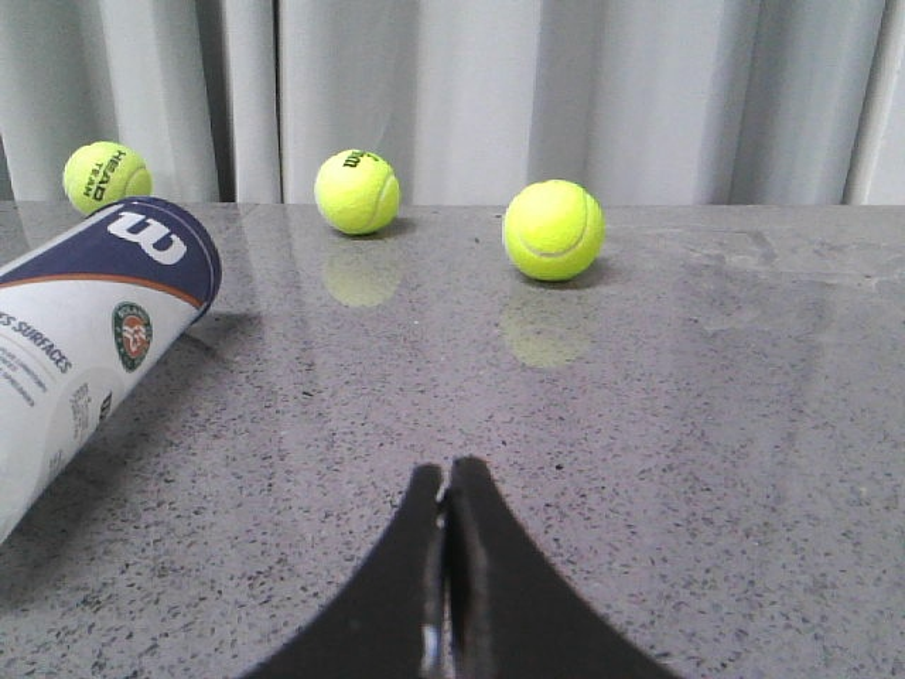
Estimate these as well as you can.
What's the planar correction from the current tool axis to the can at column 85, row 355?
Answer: 14.2 centimetres to the left, 3.5 centimetres down
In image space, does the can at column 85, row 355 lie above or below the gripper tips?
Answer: above
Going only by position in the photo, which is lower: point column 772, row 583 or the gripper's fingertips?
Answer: point column 772, row 583
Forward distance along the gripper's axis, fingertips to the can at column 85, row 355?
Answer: about 14.8 centimetres
